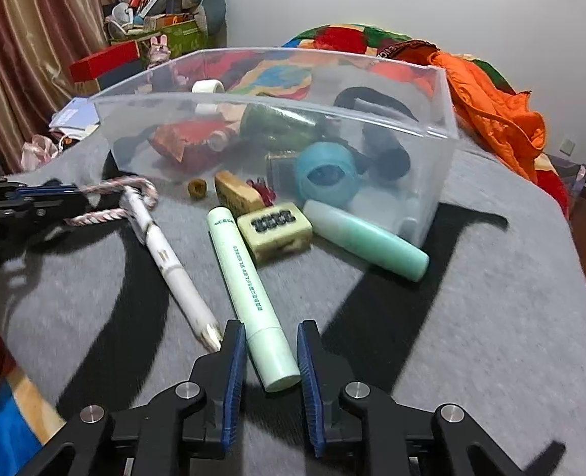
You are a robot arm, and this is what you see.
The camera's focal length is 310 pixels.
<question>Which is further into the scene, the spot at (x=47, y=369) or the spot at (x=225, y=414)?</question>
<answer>spot at (x=47, y=369)</answer>
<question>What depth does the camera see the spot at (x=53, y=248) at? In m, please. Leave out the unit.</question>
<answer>0.168</answer>
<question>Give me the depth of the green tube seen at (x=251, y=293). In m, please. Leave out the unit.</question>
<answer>0.133</answer>
